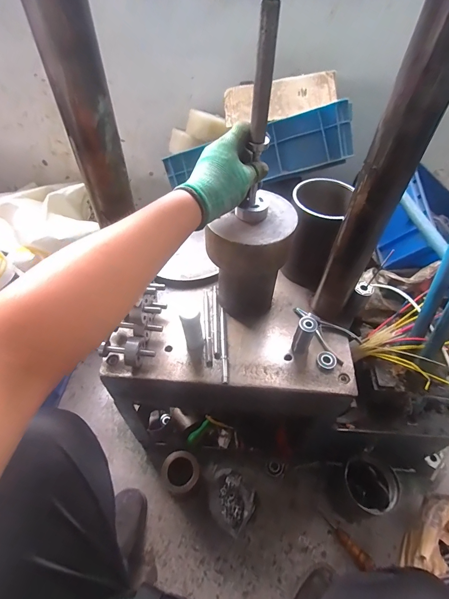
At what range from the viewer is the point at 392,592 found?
36.7 cm

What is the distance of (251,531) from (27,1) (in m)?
1.004

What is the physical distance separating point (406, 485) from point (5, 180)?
1562 mm

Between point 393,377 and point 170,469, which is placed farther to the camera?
point 170,469

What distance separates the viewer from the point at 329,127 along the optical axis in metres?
0.668

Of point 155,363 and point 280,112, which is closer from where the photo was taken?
point 155,363

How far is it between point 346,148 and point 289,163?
0.397 ft

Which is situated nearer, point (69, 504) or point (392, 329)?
point (69, 504)

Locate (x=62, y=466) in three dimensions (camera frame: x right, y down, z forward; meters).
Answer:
(-0.226, 0.233, 0.447)

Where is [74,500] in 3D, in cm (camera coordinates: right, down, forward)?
(-20.6, 27.6, 44.0)

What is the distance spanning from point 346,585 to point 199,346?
1.268ft

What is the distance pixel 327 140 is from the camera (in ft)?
2.233

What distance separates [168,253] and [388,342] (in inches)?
20.41

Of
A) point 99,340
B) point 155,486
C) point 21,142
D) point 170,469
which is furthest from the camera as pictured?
point 21,142

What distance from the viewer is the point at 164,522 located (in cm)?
79.0

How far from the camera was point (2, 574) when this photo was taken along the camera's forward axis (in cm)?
38.4

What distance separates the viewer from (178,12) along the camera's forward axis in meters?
0.749

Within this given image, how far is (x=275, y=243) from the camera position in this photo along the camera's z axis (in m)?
0.474

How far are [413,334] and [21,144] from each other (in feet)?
4.004

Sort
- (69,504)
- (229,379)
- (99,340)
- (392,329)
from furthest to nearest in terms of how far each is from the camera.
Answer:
1. (392,329)
2. (229,379)
3. (69,504)
4. (99,340)

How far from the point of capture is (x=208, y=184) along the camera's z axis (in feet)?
1.270

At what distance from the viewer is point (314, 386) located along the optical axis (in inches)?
22.01

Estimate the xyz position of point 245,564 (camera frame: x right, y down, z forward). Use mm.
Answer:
(49, 612, 741)
